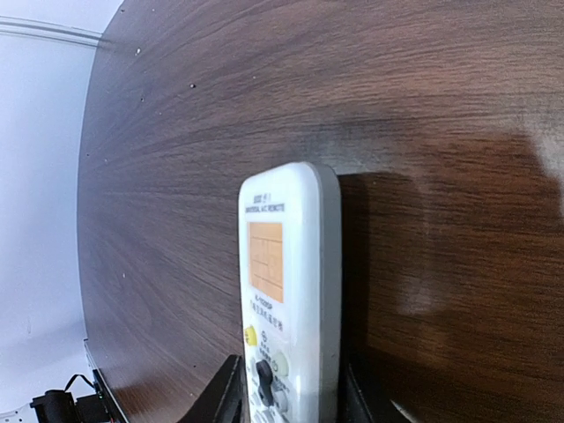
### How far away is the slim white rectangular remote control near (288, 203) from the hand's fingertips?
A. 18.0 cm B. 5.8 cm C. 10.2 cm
B

